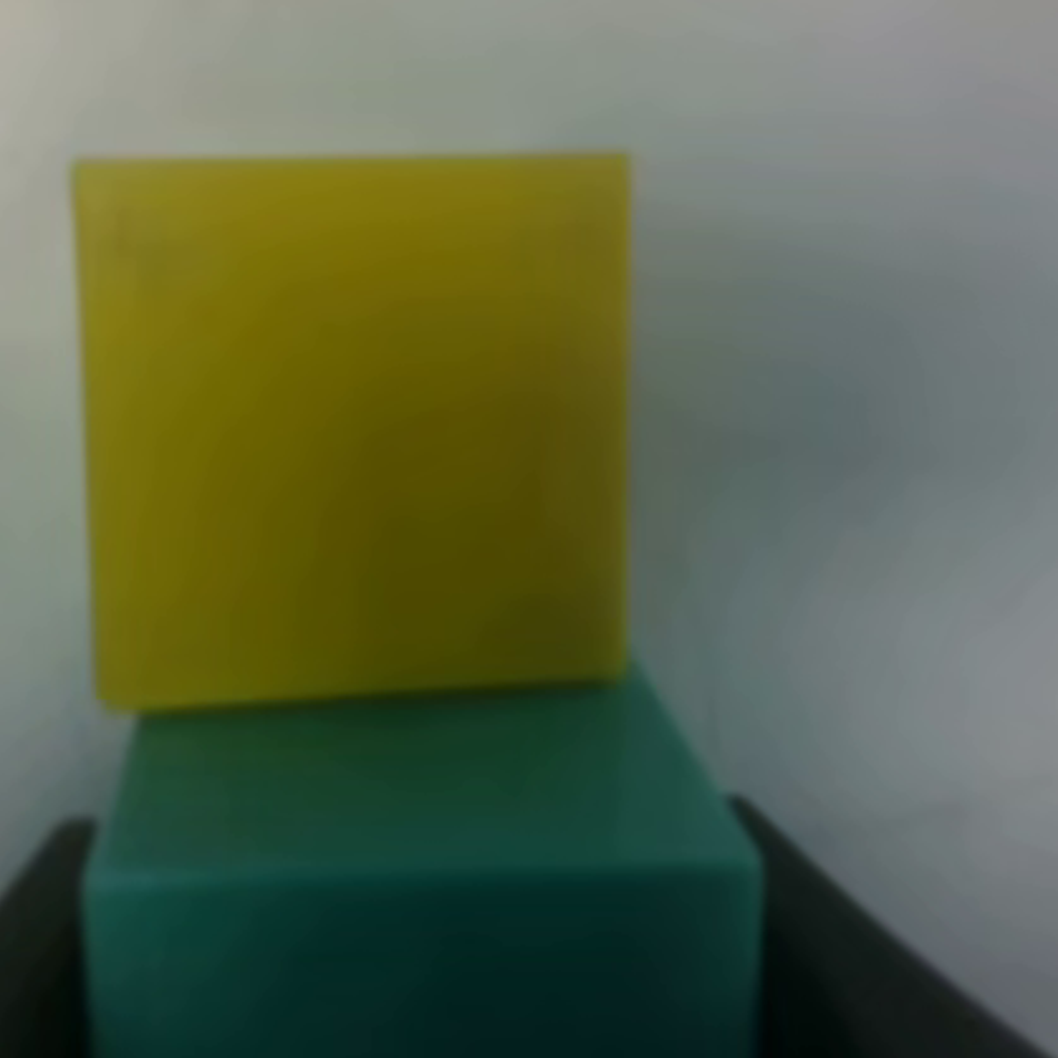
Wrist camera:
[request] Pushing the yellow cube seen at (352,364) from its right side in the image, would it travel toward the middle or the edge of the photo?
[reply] The edge.
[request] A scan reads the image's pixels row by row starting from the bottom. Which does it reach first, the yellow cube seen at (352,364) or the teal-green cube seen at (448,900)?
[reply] The teal-green cube.
